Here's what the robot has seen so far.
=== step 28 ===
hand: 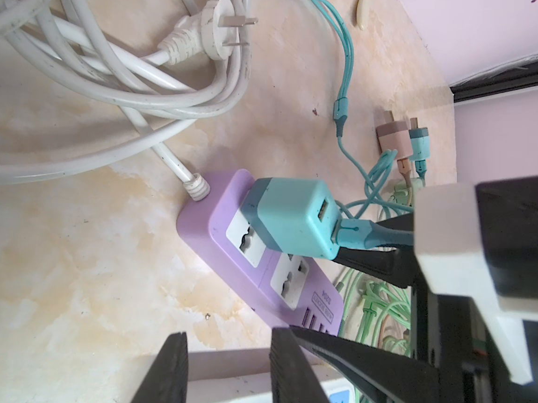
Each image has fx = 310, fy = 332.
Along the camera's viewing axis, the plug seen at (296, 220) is 16.4 centimeters out.
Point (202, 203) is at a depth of 18.3 centimeters.
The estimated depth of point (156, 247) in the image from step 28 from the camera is 17.9 centimeters.
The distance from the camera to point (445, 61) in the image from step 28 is 75.8 centimeters.
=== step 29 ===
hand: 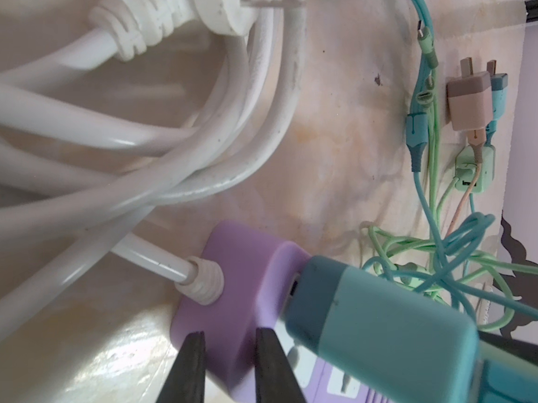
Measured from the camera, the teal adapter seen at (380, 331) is 9.5 centimeters away.
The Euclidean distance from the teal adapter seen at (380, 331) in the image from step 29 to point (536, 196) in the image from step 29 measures 75.6 centimeters.
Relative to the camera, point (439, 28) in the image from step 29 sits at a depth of 28.5 centimeters.
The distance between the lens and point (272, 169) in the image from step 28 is 26.2 centimeters.
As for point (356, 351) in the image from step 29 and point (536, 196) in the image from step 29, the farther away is point (536, 196) in the image from step 29.
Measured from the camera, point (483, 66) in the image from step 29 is 41.8 centimeters away.
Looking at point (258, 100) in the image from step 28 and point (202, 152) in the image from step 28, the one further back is point (258, 100) in the image from step 28.
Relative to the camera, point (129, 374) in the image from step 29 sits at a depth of 10.4 centimeters.
